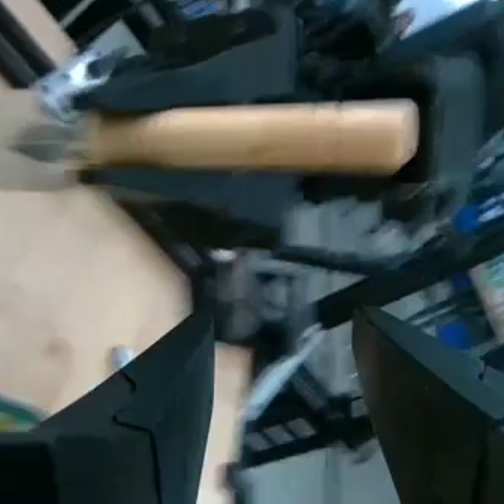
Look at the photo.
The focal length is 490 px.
Do you know how wide the wooden handle is? Answer: ~0.018 metres
The wooden handle: how long? Answer: ~0.095 metres
